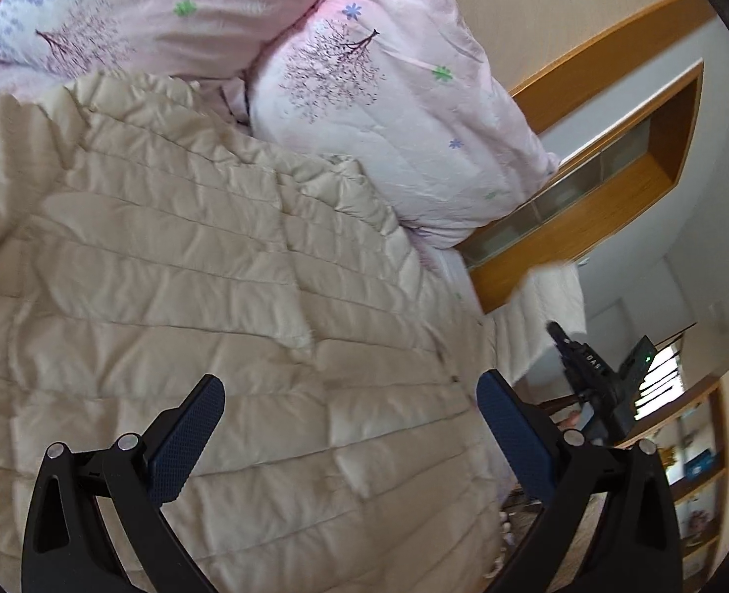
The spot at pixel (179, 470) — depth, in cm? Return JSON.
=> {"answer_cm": 6.6}
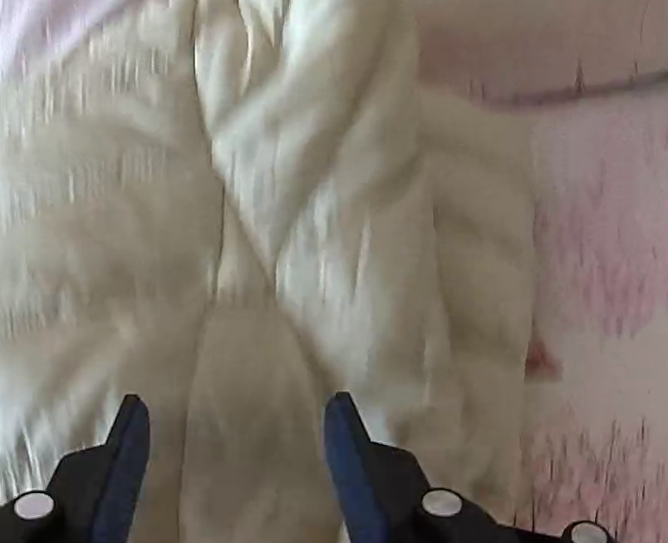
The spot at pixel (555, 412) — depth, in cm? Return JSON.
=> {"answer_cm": 20.2}
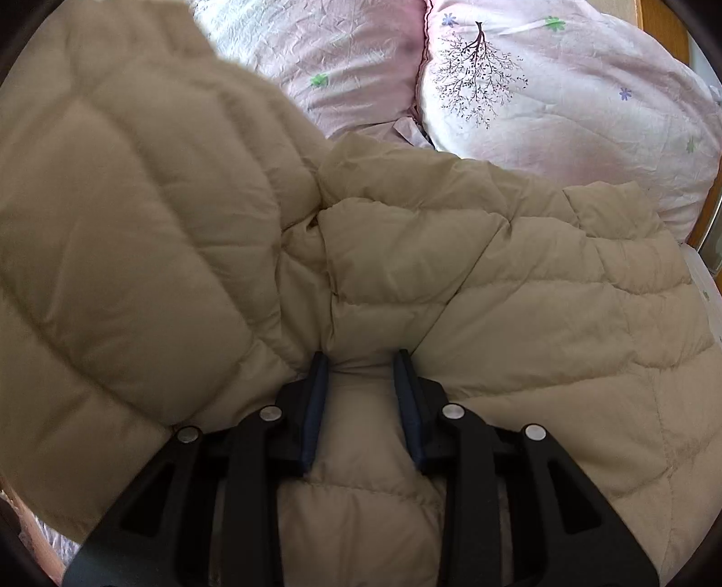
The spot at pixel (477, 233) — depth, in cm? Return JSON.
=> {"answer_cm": 11.2}
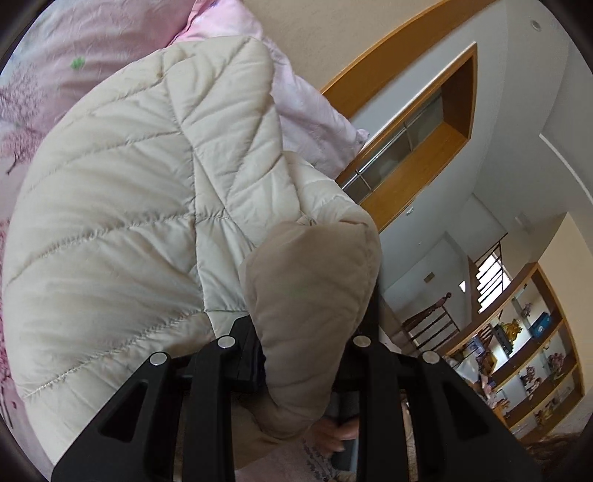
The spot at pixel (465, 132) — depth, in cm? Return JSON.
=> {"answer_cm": 123.7}
